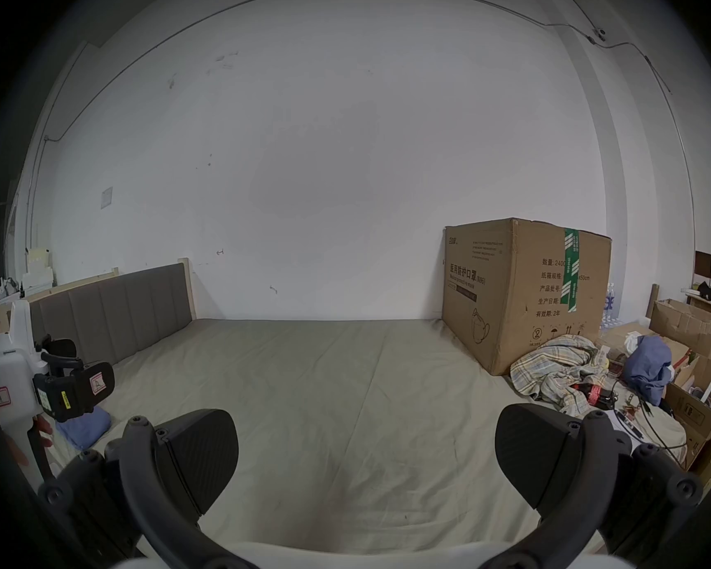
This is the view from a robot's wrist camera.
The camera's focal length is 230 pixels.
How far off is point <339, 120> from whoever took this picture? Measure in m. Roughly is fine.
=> 1.06
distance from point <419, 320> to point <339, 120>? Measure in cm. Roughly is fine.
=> 116
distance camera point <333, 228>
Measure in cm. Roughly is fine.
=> 117
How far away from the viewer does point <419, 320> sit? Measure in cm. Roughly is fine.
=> 120
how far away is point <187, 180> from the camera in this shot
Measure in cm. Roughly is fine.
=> 114
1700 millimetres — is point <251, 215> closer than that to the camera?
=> yes
